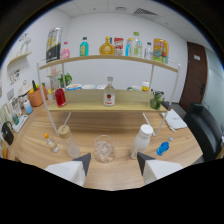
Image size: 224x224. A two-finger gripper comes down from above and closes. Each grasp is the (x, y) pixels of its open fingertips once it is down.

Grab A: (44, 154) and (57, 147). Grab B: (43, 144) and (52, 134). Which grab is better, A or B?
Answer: B

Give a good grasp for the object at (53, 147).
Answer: [[45, 144], [52, 136]]

